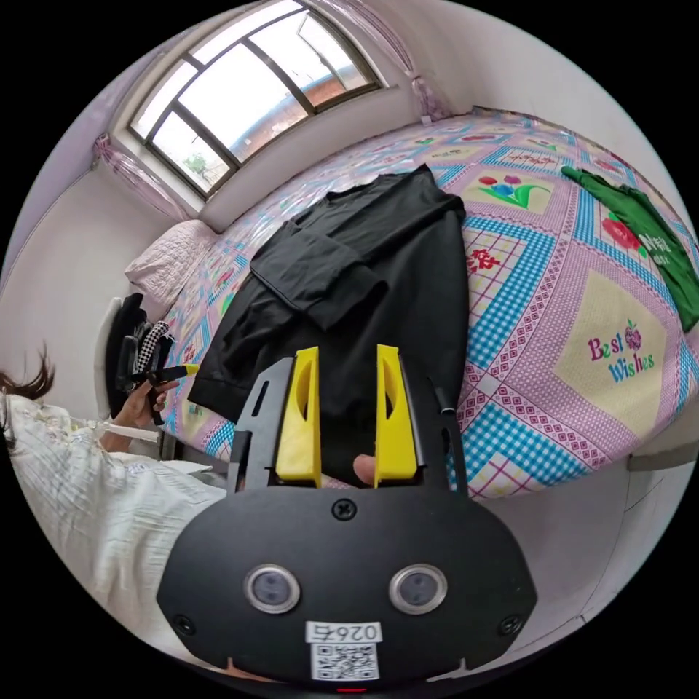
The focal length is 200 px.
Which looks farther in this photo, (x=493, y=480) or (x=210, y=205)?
(x=210, y=205)

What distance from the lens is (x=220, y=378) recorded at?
0.39 m

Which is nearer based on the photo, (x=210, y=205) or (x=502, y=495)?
(x=502, y=495)

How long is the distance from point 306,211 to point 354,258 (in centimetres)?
51.7

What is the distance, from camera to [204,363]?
46.6 centimetres

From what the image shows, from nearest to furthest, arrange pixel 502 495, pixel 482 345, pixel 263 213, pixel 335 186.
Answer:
pixel 502 495 < pixel 482 345 < pixel 335 186 < pixel 263 213

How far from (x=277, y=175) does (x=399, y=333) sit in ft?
6.96

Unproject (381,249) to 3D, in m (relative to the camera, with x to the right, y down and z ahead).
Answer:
(0.056, -0.180, 0.321)

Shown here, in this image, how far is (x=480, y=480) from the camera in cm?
14.6

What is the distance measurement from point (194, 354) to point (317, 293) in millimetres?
553

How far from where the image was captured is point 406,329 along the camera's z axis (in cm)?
24.5

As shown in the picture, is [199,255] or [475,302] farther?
[199,255]

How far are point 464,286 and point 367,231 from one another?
25.9 cm

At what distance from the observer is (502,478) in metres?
0.14

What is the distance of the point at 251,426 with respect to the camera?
0.240 feet

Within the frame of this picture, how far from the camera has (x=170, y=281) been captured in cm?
137.0

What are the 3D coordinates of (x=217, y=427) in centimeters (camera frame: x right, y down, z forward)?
(-27.6, 15.4, 36.3)

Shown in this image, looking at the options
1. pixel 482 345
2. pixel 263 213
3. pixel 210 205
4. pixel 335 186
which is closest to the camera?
pixel 482 345

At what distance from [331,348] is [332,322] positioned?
35mm

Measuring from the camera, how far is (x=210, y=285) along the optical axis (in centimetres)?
87.6

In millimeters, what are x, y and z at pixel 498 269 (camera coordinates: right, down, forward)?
(200, -113, 217)

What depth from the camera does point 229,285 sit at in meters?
0.69

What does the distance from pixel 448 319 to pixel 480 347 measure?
48mm
